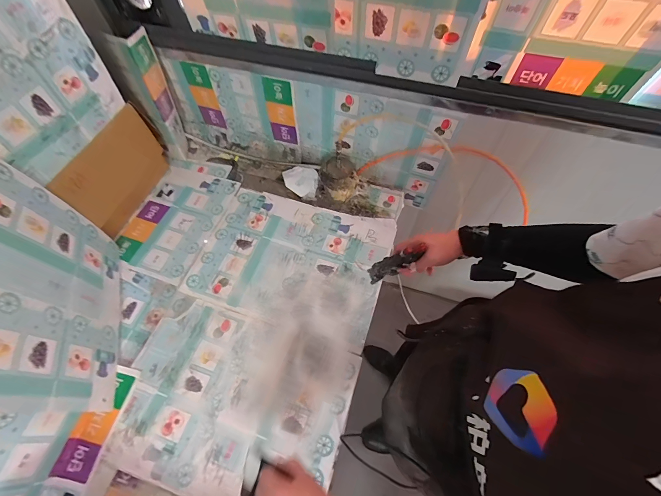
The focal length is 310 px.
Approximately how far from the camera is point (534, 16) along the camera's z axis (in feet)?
1.900

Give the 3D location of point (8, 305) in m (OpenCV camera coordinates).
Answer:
(-0.589, 0.105, 0.564)

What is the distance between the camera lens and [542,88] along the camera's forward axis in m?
0.684

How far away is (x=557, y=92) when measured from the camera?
683 mm

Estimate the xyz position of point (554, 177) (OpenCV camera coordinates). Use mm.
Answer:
(603, -189, 831)

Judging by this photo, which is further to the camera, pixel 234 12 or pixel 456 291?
pixel 456 291

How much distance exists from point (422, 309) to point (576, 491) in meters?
1.437

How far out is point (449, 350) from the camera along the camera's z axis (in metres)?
0.500

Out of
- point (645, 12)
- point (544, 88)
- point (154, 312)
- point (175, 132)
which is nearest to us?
point (645, 12)

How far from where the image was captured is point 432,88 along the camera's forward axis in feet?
2.442

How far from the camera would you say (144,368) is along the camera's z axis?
76.1 cm

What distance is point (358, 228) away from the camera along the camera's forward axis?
951 millimetres

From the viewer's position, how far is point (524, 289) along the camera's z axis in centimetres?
38.9

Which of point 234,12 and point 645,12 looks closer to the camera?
point 645,12

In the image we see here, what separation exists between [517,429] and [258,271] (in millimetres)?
716

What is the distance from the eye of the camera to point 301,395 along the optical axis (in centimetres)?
72.9

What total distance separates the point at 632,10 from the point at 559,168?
0.348 m

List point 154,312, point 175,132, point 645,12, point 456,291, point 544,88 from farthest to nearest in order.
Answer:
point 456,291 → point 175,132 → point 154,312 → point 544,88 → point 645,12

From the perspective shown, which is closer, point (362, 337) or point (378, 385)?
point (362, 337)

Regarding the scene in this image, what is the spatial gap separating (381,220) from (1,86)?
0.911 m

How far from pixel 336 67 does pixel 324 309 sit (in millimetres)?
619

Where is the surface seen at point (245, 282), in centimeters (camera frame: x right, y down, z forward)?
(-23.9, 9.6, 86.9)

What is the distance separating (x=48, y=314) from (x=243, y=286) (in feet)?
1.333
